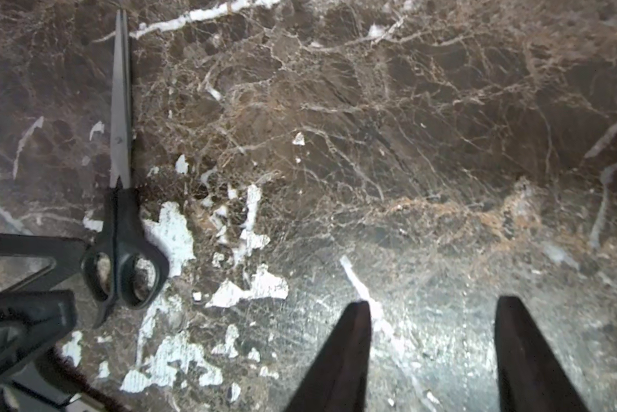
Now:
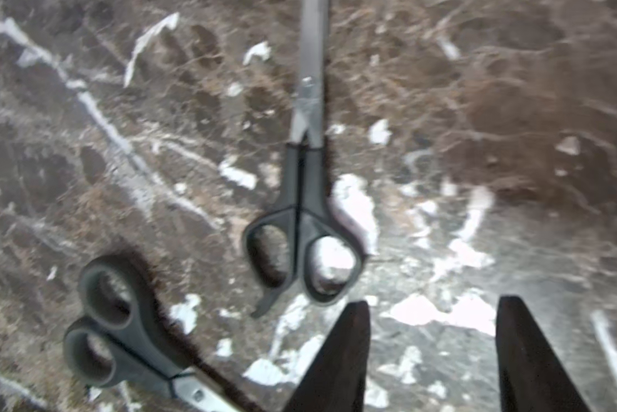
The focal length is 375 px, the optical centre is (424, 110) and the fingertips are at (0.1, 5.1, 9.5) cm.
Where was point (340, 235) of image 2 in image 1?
[143, 250]
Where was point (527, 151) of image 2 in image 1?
[275, 151]
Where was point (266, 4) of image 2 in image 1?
[98, 94]
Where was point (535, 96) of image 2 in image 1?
[272, 111]
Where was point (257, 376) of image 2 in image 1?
[129, 386]
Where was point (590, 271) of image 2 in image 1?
[331, 227]
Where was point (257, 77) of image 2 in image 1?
[99, 147]
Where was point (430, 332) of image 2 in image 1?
[240, 309]
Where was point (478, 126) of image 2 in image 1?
[241, 142]
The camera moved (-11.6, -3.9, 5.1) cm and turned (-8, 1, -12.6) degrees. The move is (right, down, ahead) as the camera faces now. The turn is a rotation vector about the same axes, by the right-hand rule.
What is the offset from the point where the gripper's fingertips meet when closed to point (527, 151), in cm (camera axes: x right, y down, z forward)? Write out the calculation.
Match in image 1: (275, 151)
Lens distortion: small
Corrected for the turn = (275, 151) rotated by (8, -1, 12.6) degrees = (268, 65)
Disparity in x = 268 - 527 = -259 px
Pixels from centre = 268 - 424 = -156 px
Depth = (focal length · move right - pixels from centre · move ahead) / disparity = (375 · (-11.6) - (-156) · 5.1) / (-259) = (-4350 - (-795.6)) / (-259) = -3554.4 / (-259) = 13.7 cm
Right of the camera = (x - centre x) · depth / focal length = (527 - 424) · 13.7 / 375 = 3.8 cm
Down from the camera = (y - centre y) · depth / focal length = (151 - 110) · 13.7 / 375 = 1.5 cm
From the fingertips = (right, down, depth) - fingertips = (3.8, 1.5, 13.7) - (0.1, 5.1, 9.5) = (3.7, -3.6, 4.2) cm
If I closed now, would that point be between the fingertips? no
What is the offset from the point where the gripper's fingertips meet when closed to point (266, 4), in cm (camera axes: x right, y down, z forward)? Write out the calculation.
Match in image 1: (98, 94)
Lens distortion: small
Corrected for the turn = (98, 94) rotated by (8, -1, 12.6) degrees = (94, -35)
Disparity in x = 94 - 266 = -172 px
Pixels from centre = 94 - 424 = -330 px
Depth = (focal length · move right - pixels from centre · move ahead) / disparity = (375 · (-11.6) - (-330) · 5.1) / (-172) = (-4350 - (-1683)) / (-172) = -2667 / (-172) = 15.5 cm
Right of the camera ≈ -6.5 cm
Down from the camera ≈ -4.1 cm
From the fingertips = (right, down, depth) - fingertips = (-6.5, -4.1, 15.5) - (0.1, 5.1, 9.5) = (-6.6, -9.2, 6.0) cm
If I closed now, would that point be between the fingertips? no
